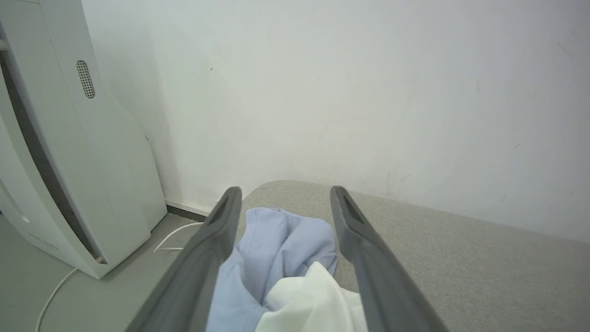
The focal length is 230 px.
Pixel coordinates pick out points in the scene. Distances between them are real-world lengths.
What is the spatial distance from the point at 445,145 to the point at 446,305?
14.47 inches

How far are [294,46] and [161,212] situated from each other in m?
0.81

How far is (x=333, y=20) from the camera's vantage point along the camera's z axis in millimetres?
464

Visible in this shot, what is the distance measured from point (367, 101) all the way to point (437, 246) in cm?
32.6

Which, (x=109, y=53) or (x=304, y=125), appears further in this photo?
(x=109, y=53)

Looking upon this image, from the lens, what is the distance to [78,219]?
55.0cm

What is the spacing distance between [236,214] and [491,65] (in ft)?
1.81

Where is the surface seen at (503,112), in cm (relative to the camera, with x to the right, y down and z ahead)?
(42.5, -9.7, 43.9)

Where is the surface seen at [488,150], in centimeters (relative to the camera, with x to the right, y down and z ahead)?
(42.8, -2.2, 47.9)

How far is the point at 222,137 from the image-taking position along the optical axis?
70.2 cm

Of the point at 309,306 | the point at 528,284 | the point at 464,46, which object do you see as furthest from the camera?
the point at 464,46

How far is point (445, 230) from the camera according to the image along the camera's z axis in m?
0.37

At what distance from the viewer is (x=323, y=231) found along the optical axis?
29.5 centimetres

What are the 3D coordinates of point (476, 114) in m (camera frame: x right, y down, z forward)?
(0.381, -0.095, 0.458)

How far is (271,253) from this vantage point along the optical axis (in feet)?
0.91

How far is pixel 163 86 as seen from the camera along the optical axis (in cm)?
67.8

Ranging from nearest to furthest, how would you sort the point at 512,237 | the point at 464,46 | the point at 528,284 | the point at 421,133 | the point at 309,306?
the point at 309,306
the point at 528,284
the point at 512,237
the point at 464,46
the point at 421,133

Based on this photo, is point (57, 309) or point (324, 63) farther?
point (57, 309)

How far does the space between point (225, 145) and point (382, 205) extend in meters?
0.49

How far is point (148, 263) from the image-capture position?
29.07 inches

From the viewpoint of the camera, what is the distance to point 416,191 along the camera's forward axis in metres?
0.58

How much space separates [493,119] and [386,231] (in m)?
0.34

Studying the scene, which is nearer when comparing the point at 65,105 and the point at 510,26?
the point at 510,26
